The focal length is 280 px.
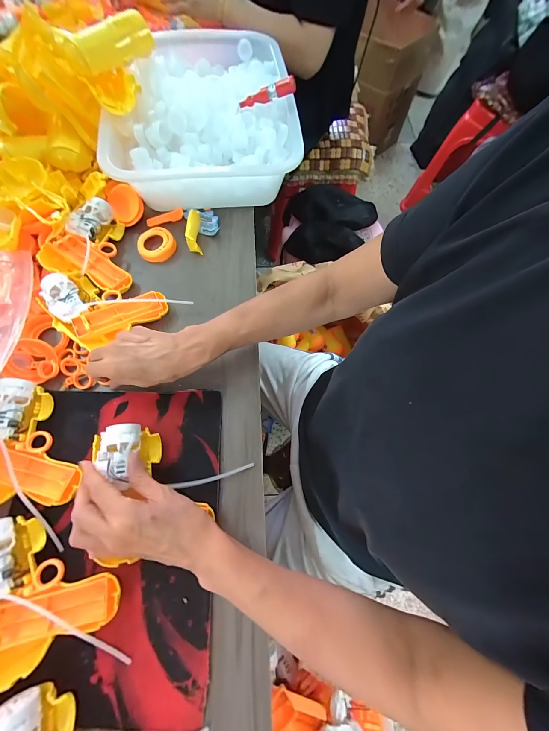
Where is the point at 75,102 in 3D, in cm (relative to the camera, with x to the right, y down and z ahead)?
(-29.4, -38.9, 40.6)

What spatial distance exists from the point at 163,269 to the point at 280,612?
44.8 cm

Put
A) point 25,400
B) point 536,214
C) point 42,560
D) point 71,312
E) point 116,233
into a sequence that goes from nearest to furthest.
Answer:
point 536,214 → point 42,560 → point 25,400 → point 71,312 → point 116,233

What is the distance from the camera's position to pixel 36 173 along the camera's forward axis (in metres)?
0.405

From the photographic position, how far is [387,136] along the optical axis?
1.432 m

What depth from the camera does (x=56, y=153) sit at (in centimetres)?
42.9

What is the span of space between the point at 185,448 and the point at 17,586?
0.628 ft

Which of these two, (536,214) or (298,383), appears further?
(298,383)

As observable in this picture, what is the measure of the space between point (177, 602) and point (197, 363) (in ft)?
0.828

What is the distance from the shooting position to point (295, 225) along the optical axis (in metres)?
0.817

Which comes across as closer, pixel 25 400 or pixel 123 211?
pixel 25 400

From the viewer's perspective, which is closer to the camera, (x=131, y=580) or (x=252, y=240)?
(x=131, y=580)

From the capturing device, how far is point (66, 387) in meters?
0.361

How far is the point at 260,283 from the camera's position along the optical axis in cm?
65.7

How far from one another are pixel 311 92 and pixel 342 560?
40.95 inches

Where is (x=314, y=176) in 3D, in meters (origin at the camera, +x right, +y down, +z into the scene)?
(0.132, -0.631, 0.921)

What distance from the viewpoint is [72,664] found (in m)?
0.265

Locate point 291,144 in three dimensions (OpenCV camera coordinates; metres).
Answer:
(0.027, -0.353, 0.439)

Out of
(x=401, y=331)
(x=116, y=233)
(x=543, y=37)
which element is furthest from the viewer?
(x=543, y=37)

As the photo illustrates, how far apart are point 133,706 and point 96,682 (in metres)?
0.042

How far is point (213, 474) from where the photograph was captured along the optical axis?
0.327m

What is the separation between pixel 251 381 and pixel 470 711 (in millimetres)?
319

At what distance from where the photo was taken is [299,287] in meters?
0.336
